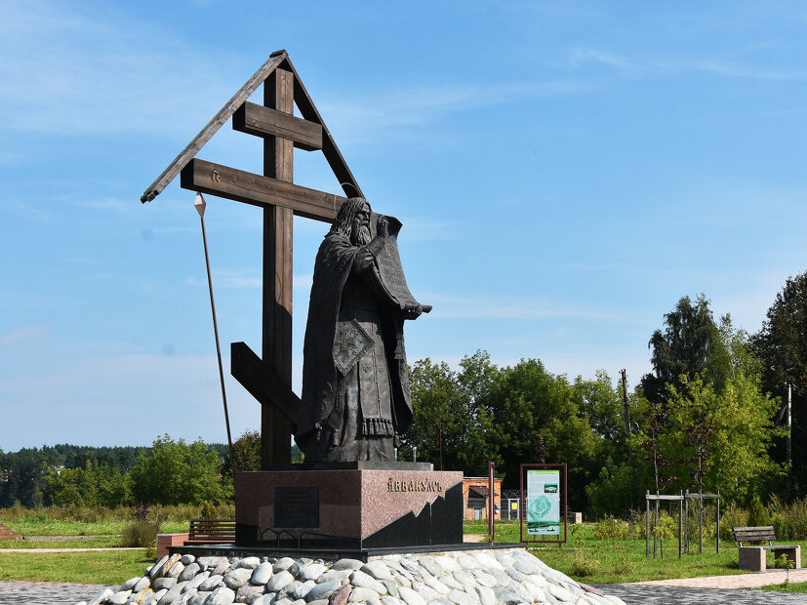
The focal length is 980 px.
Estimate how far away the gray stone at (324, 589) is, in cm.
980.5
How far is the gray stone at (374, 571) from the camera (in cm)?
1008.6
